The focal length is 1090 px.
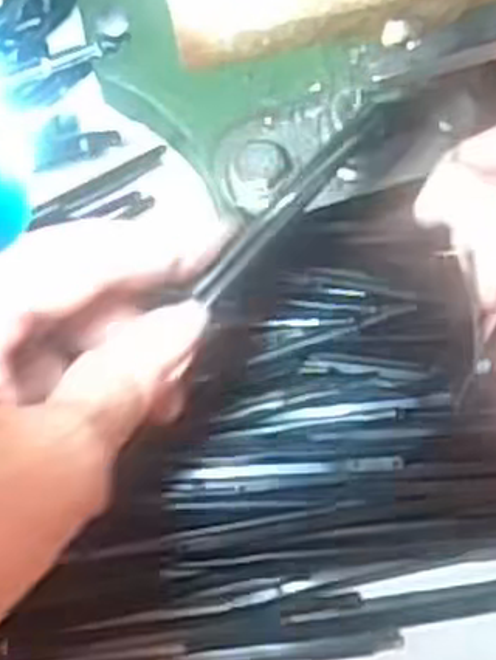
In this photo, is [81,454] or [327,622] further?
[327,622]

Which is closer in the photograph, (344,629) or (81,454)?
(81,454)

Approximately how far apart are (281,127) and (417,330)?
0.07 m

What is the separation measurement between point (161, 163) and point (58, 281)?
0.13 meters

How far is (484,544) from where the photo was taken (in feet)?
1.05

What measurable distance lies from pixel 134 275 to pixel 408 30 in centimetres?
9.6

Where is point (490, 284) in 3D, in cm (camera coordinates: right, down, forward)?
(6.1, -1.2, 27.5)

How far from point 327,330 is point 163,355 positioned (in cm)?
7.1

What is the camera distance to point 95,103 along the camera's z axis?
388 millimetres

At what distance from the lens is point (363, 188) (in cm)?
32.2

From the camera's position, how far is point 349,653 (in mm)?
315

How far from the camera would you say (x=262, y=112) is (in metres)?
0.35

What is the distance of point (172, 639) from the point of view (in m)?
0.32

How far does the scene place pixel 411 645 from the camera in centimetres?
31.5

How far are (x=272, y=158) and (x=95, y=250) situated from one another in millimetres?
72

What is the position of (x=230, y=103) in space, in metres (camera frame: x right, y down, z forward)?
(-0.006, -0.073, 0.348)

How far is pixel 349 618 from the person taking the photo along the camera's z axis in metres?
0.32

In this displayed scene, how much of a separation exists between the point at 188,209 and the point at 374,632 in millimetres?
147

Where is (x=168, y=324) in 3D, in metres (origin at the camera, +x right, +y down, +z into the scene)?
(-0.020, -0.002, 0.278)

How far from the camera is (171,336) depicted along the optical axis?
0.28m
